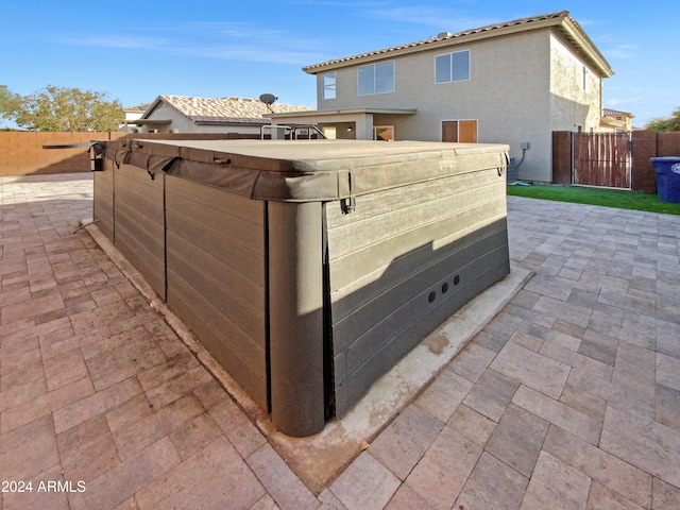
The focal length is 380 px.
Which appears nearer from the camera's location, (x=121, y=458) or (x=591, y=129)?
(x=121, y=458)

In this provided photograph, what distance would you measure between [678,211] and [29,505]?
30.3ft

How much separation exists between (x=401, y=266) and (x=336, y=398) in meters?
0.86

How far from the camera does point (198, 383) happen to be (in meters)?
2.20

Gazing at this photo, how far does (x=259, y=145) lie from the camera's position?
3289 millimetres

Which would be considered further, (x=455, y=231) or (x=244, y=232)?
(x=455, y=231)

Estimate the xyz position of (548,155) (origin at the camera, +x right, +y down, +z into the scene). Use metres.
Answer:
(5.97, -2.84, 10.79)

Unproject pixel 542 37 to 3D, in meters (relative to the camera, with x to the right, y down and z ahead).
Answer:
(5.64, -6.06, 10.52)

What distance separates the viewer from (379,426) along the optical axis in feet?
6.09

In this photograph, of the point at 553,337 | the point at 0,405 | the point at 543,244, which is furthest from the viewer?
the point at 543,244

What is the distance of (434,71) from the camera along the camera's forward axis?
42.6ft

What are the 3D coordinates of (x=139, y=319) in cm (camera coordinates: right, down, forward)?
(-157, 50, 296)

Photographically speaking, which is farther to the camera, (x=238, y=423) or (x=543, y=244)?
(x=543, y=244)

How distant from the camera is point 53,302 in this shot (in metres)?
3.26

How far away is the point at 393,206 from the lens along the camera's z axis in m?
2.17

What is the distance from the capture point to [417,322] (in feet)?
8.17

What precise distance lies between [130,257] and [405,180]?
3332mm

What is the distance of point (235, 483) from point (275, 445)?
9.8 inches

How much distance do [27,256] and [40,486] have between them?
13.0ft

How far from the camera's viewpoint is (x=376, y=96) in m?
14.8

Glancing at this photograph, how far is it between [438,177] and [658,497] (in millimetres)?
1878

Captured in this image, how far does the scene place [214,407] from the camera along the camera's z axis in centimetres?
199

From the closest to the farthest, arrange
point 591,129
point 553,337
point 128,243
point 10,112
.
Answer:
point 553,337
point 128,243
point 591,129
point 10,112
